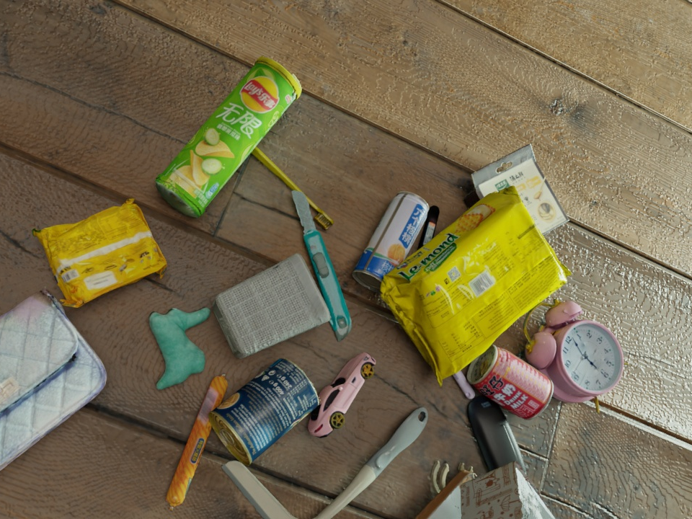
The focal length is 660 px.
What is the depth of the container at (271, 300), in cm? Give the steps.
Edge pixels: (222, 330), (316, 284)
Real size parallel to the image plane ≈ 12.8 cm
Apparent size = √((316 - 222)² + (330 - 284)²) = 105 px
Distance from the camera = focal length × real size / apparent size = 660 × 12.8 / 105 = 80.5 cm
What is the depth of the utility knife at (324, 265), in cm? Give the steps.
Edge pixels: (297, 190), (345, 336)
Real size parallel to the image plane ≈ 20.2 cm
Apparent size = √((345 - 297)² + (336 - 190)²) = 154 px
Distance from the camera = focal length × real size / apparent size = 660 × 20.2 / 154 = 86.6 cm
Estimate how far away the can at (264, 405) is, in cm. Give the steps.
Edge pixels: (222, 443), (305, 373)
Real size parallel to the image plane ≈ 12.7 cm
Apparent size = √((305 - 222)² + (443 - 373)²) = 109 px
Distance from the camera = focal length × real size / apparent size = 660 × 12.7 / 109 = 76.9 cm
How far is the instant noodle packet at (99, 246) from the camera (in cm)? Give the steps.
Edge pixels: (50, 269), (151, 231)
Real size parallel to the image plane ≈ 12.7 cm
Apparent size = √((151 - 50)² + (269 - 231)²) = 108 px
Distance from the camera = focal length × real size / apparent size = 660 × 12.7 / 108 = 77.6 cm
